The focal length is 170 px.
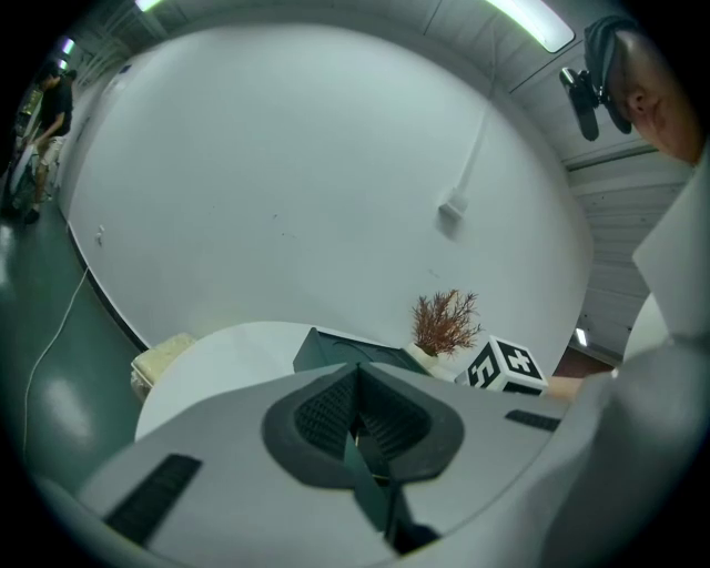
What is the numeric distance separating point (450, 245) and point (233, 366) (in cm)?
69.5

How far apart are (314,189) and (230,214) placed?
0.302m

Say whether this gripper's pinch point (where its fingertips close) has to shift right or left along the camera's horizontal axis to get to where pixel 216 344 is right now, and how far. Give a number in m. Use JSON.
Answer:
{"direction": "left", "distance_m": 0.216}

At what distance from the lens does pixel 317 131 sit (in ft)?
1.500

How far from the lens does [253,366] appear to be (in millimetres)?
210

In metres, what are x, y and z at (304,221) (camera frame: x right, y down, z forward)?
(-0.160, -0.195, 0.504)

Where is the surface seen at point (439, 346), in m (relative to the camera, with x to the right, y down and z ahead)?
(0.248, 0.189, 0.442)

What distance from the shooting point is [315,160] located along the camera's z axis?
0.476 meters

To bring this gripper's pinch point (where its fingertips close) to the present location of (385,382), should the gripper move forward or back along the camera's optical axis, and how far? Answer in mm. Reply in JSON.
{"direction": "back", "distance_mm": 27}

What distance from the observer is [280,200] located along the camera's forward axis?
1.590 feet

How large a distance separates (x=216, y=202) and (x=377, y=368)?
2.291 ft

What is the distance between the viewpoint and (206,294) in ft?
1.616

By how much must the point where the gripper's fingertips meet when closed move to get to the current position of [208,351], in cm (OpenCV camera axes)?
(-21.4, 4.4, 7.1)

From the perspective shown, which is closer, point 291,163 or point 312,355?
point 312,355

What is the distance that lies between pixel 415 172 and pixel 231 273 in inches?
28.88

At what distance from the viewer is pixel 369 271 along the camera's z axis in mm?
547

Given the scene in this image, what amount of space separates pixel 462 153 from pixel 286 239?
769 millimetres

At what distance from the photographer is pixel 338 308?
0.552 meters

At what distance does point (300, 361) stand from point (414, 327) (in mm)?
463

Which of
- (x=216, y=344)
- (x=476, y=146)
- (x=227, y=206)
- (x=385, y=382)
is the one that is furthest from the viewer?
(x=476, y=146)

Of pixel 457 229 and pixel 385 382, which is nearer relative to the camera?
pixel 385 382

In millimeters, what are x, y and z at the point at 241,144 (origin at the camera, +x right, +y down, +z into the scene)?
(-409, -497, 430)

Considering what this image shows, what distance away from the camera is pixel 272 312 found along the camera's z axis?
0.527m

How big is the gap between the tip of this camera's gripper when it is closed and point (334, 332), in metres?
0.399

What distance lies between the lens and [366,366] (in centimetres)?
10.1

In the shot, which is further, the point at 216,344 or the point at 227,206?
the point at 227,206

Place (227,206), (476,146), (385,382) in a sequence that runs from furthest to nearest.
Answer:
(476,146) → (227,206) → (385,382)
